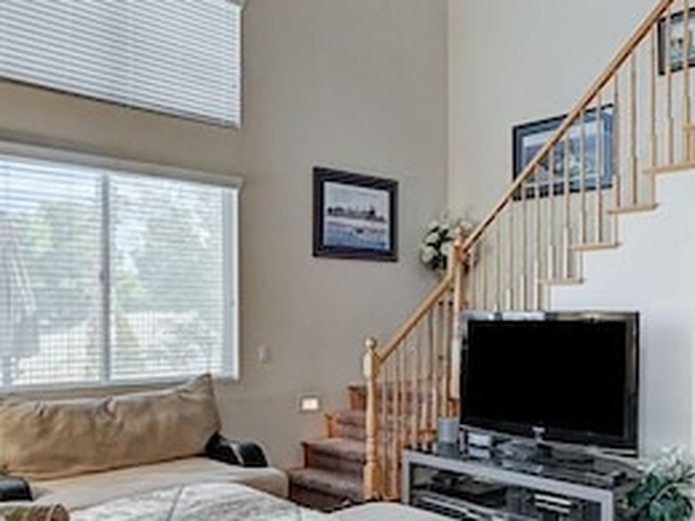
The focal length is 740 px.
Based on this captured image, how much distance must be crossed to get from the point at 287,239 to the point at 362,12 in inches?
77.5

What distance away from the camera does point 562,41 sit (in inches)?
226

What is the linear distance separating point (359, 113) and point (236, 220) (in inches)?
56.4

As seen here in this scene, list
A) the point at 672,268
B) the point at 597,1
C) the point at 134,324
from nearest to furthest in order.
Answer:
1. the point at 672,268
2. the point at 134,324
3. the point at 597,1

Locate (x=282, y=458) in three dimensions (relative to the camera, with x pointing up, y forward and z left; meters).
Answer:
(-1.41, 5.19, 0.45)

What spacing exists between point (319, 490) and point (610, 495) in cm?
213

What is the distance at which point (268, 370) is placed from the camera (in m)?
5.21

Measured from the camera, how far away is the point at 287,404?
208 inches

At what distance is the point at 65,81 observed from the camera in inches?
179

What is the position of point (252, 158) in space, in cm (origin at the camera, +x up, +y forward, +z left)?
(68, 529, 64)

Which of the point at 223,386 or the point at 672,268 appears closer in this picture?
the point at 672,268

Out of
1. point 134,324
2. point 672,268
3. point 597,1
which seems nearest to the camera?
point 672,268

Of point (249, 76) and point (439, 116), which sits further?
point (439, 116)

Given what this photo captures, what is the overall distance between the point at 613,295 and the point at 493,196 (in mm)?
2109

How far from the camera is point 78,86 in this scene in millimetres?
4597

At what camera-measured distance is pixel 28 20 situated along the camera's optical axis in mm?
4440

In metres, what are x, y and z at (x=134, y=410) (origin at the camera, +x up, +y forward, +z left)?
(-0.85, 4.19, 1.18)

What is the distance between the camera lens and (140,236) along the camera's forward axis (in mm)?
4758

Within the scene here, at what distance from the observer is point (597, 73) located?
546 cm

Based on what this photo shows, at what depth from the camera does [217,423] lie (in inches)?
176

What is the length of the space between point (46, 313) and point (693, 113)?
4.16m

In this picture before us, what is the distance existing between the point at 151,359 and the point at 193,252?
75cm
